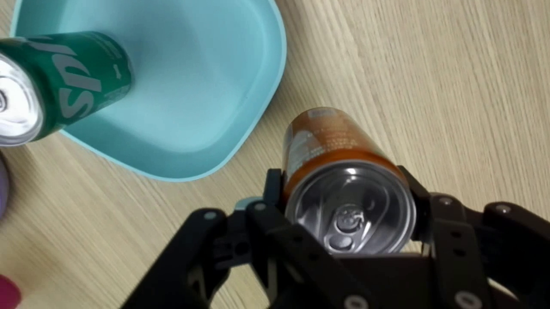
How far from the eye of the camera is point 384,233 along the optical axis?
140 millimetres

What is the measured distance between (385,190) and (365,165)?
0.014 m

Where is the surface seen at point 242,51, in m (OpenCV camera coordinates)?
(-0.030, -0.083, 0.261)

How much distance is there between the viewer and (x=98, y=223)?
32.8cm

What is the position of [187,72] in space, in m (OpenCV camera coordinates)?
(-0.076, -0.067, 0.266)

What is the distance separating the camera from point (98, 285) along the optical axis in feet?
1.184

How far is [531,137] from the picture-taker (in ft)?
0.974

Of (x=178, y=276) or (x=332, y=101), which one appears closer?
(x=178, y=276)

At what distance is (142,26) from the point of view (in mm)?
251

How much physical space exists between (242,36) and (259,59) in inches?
0.89

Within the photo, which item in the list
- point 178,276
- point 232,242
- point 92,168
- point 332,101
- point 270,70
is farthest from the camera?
point 92,168

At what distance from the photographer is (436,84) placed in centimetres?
27.6

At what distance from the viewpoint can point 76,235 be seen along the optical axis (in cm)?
33.3

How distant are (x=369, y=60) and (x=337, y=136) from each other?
5.61 inches

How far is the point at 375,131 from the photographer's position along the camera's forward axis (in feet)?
0.959

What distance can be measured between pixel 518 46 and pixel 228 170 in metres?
0.276

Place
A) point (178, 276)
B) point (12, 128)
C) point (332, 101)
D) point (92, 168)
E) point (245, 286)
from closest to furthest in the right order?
point (178, 276)
point (12, 128)
point (332, 101)
point (92, 168)
point (245, 286)

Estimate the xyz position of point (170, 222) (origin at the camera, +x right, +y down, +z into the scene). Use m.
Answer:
(-0.113, 0.075, 0.329)

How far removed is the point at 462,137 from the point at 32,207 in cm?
43.1

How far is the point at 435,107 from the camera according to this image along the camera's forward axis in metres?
0.284

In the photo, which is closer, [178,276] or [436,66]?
[178,276]

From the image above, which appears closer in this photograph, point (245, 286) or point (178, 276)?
point (178, 276)

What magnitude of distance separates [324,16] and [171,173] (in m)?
0.186
